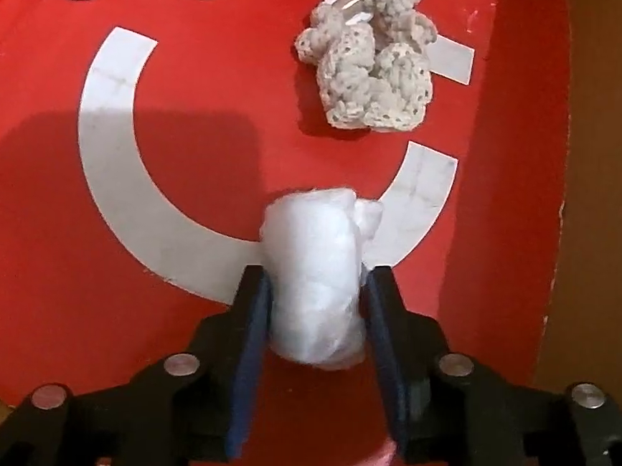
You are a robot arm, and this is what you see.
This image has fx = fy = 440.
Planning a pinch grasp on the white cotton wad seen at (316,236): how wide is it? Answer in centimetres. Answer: about 2.5 cm
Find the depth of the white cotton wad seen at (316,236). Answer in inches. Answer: about 4.5 in
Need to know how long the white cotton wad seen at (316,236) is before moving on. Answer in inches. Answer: about 1.9 in
